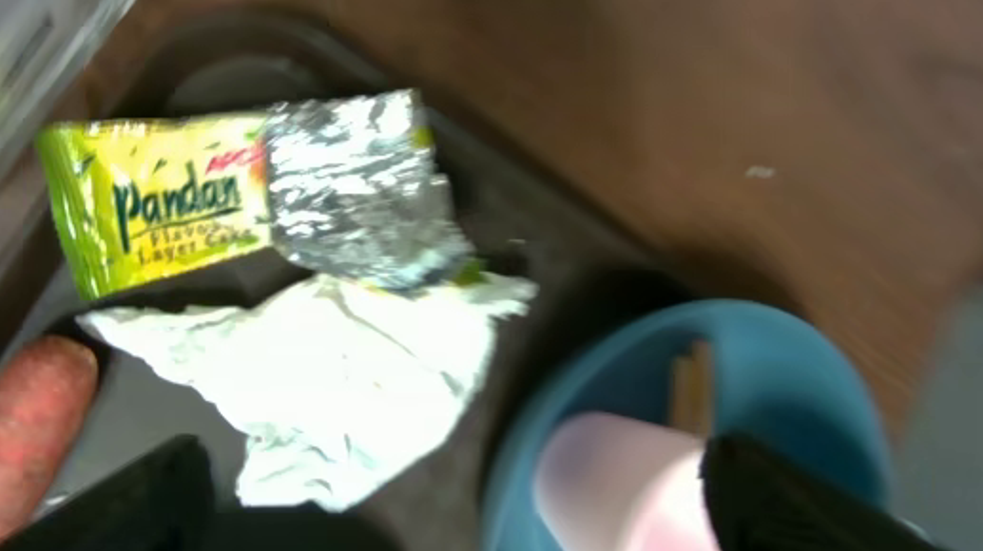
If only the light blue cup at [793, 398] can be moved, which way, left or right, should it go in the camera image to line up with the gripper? left
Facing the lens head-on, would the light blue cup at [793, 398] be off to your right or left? left
